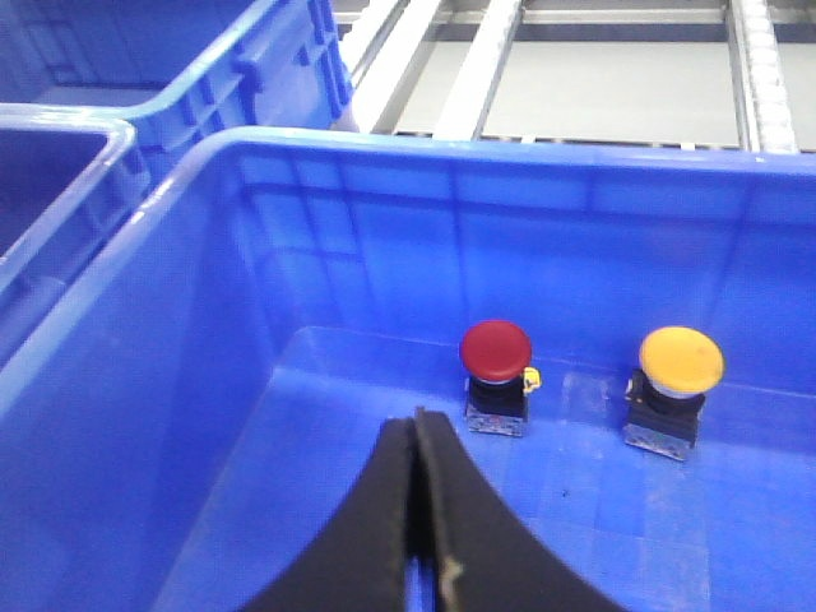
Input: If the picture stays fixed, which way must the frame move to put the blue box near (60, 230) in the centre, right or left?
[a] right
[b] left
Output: b
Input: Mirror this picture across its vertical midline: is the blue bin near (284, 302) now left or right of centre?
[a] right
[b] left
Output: a
